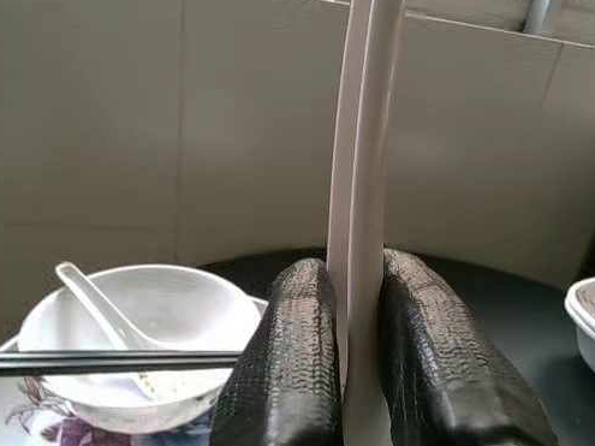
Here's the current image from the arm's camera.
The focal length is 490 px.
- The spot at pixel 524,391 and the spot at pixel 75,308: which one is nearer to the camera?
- the spot at pixel 524,391
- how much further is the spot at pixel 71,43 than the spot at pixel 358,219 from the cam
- around 0.336 metres
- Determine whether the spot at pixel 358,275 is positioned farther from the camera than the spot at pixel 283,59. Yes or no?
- no
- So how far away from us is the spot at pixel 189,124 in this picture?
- around 0.468 metres
